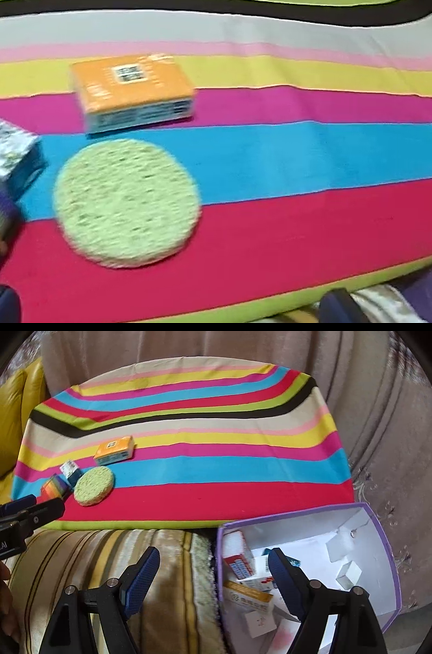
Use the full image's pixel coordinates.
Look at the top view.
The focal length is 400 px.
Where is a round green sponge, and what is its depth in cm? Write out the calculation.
Position in the image: (126, 202)
Edges: (52, 203), (201, 203)
Size in pixels = 201 − 52 = 149 px
True size ≈ 7.8 cm
Depth = focal length × true size ÷ size in pixels = 400 × 7.8 ÷ 149 = 20.9 cm
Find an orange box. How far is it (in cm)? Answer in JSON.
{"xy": [133, 91], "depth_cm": 24.3}
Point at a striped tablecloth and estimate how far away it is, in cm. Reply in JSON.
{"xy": [229, 227], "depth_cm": 22.3}
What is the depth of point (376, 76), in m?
0.364
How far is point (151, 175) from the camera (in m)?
0.220
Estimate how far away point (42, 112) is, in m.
0.260
